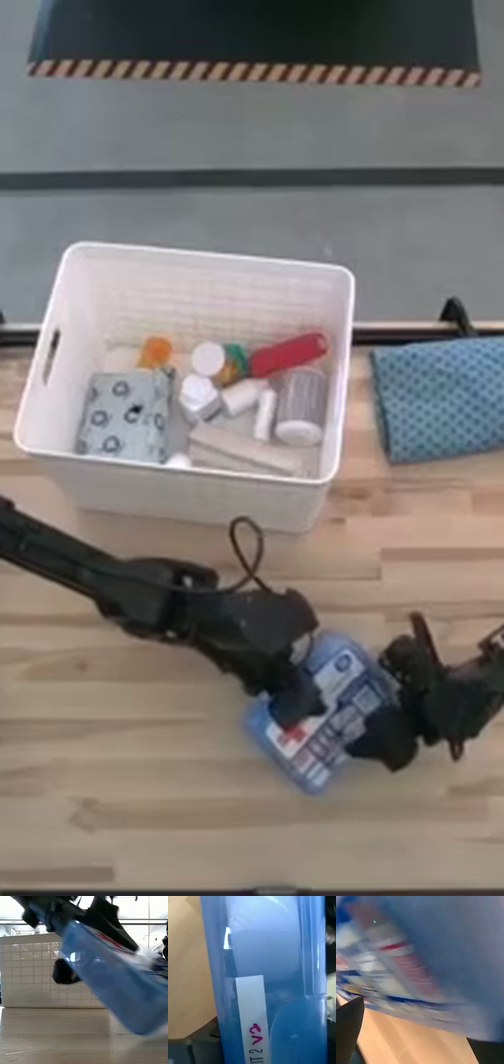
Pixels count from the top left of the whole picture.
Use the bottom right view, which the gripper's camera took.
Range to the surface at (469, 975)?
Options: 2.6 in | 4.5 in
4.5 in
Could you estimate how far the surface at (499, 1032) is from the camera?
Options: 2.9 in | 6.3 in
2.9 in
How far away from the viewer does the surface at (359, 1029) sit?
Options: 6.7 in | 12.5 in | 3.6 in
3.6 in
